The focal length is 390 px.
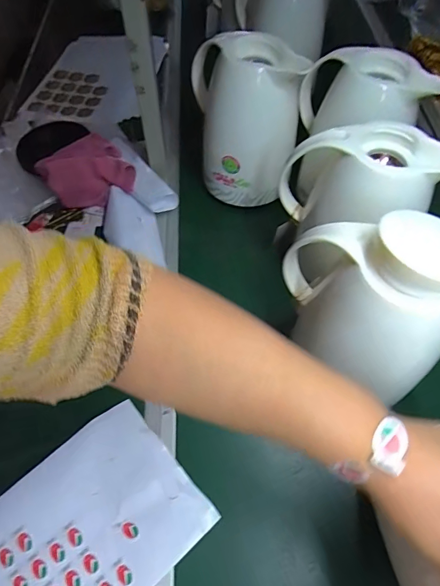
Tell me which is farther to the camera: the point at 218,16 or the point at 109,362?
the point at 218,16

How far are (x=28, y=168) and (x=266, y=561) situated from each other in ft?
2.529

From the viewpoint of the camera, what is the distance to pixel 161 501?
442 mm

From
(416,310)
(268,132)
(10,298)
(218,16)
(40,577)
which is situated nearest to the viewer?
(10,298)

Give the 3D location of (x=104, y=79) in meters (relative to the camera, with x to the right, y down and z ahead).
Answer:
(-0.263, -0.488, 0.894)

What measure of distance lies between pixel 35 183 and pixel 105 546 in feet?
2.109

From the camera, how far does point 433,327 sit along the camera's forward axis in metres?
0.340

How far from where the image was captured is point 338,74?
560 millimetres

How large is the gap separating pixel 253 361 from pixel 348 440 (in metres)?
0.076

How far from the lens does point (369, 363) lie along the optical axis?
39.6 centimetres

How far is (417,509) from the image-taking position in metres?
0.227

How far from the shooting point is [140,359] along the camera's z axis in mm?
244

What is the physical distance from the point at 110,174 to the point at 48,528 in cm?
52.5

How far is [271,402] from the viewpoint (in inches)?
9.55

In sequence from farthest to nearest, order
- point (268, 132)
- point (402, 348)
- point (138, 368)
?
point (268, 132) → point (402, 348) → point (138, 368)

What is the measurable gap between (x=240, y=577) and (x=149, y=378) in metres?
0.444

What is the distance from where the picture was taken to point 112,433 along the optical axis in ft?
1.562

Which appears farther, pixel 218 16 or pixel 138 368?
pixel 218 16

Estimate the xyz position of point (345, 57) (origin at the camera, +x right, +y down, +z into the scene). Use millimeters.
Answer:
(176, -330, 547)

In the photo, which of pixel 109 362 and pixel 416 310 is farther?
pixel 416 310

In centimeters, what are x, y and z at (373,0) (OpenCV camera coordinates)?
(45.8, -87.2, 116.5)

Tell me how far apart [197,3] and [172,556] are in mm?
1256

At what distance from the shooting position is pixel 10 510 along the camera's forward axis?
1.451 ft
